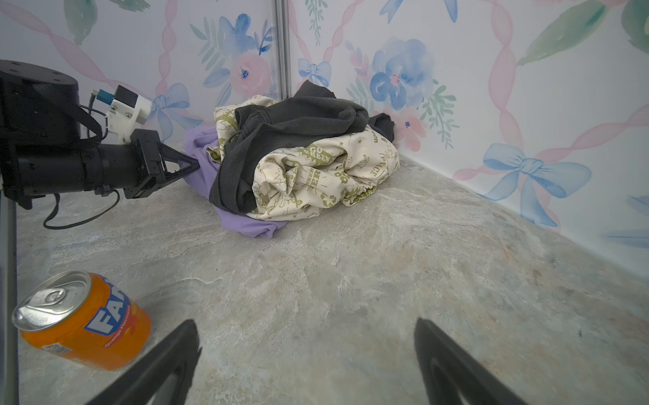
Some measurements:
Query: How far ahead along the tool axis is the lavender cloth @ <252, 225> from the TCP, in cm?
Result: ~25.7 cm
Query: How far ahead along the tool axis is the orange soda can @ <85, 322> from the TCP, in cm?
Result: ~7.7 cm
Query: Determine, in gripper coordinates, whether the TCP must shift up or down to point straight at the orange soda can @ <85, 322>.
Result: down
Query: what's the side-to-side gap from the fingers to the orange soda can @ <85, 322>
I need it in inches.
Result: 7.8 in left
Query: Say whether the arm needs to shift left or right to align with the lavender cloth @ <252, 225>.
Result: left
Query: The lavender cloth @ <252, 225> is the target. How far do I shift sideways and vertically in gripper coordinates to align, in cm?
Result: 8.7 cm left and 11.4 cm down
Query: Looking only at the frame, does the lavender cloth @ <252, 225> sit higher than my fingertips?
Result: yes
